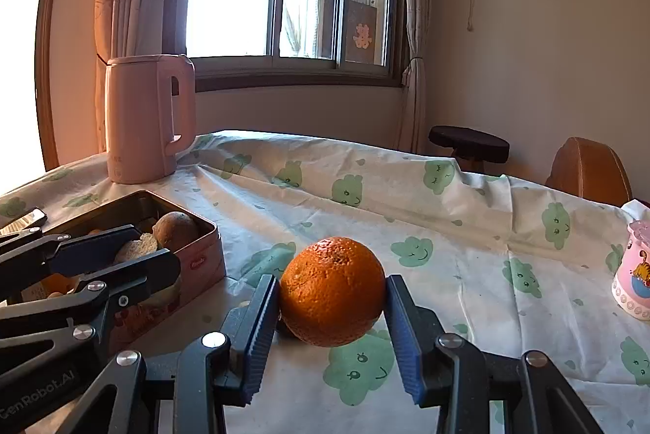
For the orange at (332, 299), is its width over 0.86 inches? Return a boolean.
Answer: true
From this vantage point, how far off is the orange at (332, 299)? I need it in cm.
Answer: Maybe 10.1 centimeters.
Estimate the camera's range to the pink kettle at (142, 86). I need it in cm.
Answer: It's 38.4 centimeters away.
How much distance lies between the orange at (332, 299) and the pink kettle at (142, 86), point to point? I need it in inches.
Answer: 18.3 inches
